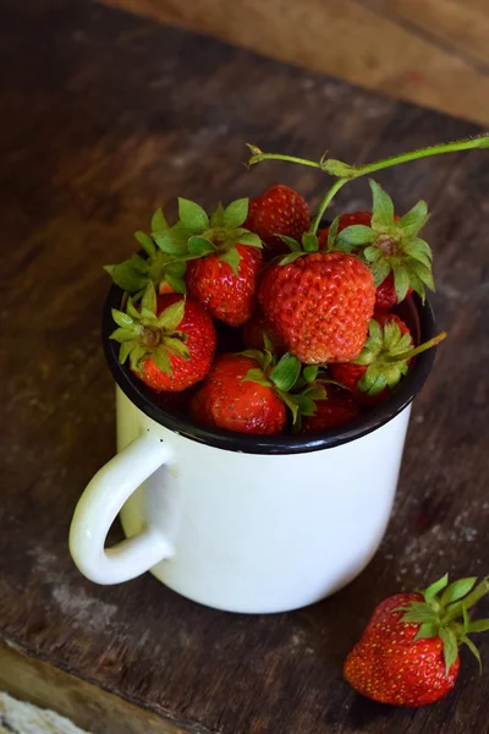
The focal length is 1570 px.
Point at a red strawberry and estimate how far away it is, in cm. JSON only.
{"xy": [216, 257], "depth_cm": 39.9}
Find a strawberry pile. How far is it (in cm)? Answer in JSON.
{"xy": [274, 310], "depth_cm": 39.4}
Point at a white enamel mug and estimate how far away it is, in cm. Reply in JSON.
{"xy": [243, 498], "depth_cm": 40.7}
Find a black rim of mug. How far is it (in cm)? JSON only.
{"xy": [275, 442], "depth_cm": 38.7}
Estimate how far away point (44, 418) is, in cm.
50.1
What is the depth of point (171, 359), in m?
0.393
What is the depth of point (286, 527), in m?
0.418
